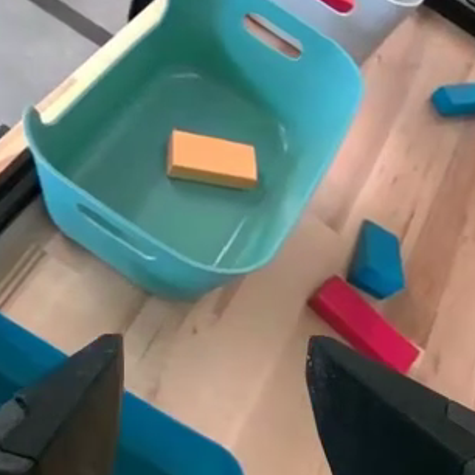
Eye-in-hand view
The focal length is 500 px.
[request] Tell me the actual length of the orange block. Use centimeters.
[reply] Approx. 6 cm.
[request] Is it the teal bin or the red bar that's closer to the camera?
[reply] The teal bin.
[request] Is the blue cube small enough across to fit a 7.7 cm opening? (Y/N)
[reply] Y.
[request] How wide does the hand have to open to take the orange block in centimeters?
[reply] Approx. 3 cm.
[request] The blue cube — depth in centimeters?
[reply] Approx. 34 cm.
